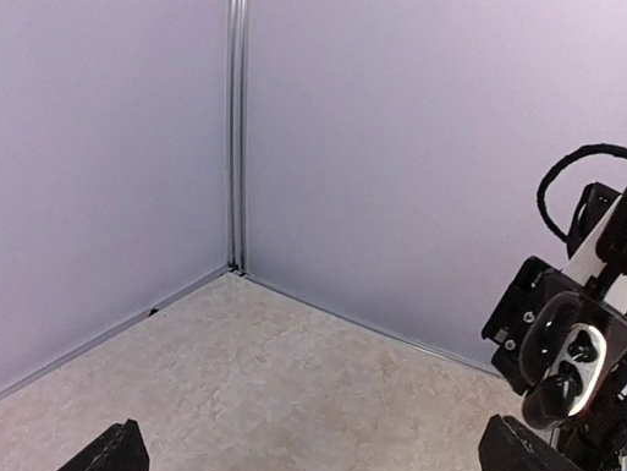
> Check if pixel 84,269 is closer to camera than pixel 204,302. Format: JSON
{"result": true}
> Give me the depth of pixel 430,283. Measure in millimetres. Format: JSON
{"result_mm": 759}
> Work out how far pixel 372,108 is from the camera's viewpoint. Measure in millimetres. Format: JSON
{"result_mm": 712}
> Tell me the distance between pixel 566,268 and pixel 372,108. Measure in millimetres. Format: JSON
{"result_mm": 530}
